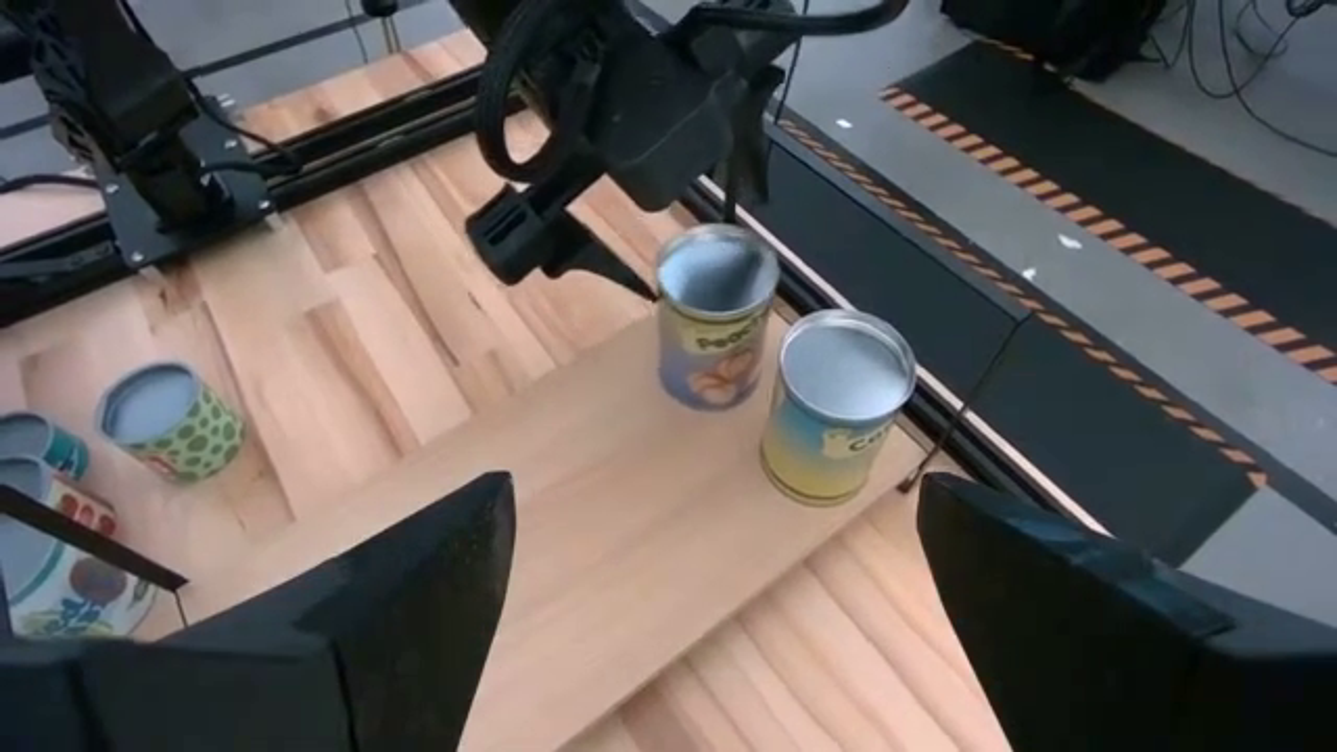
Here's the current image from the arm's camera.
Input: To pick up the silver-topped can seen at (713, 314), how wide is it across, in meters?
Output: About 0.064 meters.
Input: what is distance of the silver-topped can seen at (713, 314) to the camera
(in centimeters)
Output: 36.3 centimeters from the camera.
